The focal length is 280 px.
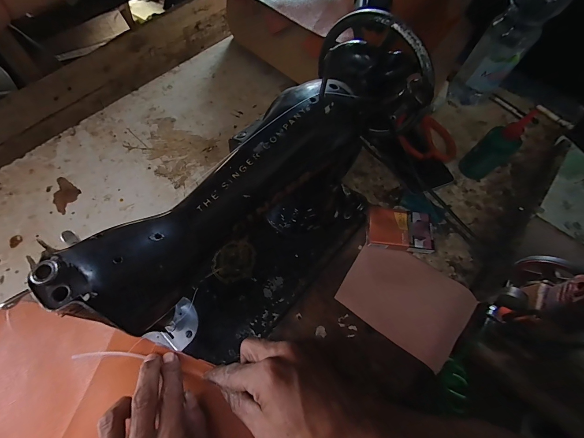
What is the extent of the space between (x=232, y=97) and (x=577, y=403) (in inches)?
43.91

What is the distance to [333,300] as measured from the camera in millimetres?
350

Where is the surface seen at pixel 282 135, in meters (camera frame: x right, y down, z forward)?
(-0.008, -0.066, 0.222)

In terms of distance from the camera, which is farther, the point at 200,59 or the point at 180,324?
the point at 200,59

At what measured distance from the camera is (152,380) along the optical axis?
10.61 inches

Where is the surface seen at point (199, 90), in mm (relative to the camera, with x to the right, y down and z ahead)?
(-162, -222, 476)

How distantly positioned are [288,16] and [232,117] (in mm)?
166

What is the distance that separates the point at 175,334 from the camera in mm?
318

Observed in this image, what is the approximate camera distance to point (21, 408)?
276 mm

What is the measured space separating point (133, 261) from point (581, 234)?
1.19 m

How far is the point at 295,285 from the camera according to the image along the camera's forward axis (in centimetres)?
35.4

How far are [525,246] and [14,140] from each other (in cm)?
145.3

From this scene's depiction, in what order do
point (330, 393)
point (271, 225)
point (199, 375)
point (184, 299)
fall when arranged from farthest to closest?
1. point (271, 225)
2. point (184, 299)
3. point (199, 375)
4. point (330, 393)

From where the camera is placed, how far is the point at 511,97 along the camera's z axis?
20.25 inches

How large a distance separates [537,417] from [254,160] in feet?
4.10

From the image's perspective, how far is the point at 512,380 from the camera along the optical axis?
83.8cm

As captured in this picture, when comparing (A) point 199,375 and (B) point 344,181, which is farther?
(B) point 344,181

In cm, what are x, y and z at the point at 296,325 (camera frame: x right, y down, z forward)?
(0.4, 12.6, 33.5)

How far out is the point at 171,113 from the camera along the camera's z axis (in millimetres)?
450

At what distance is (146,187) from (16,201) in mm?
166

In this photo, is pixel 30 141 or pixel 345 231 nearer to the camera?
pixel 345 231

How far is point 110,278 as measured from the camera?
6.44 inches

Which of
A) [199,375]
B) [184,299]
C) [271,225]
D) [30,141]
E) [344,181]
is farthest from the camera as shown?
[30,141]
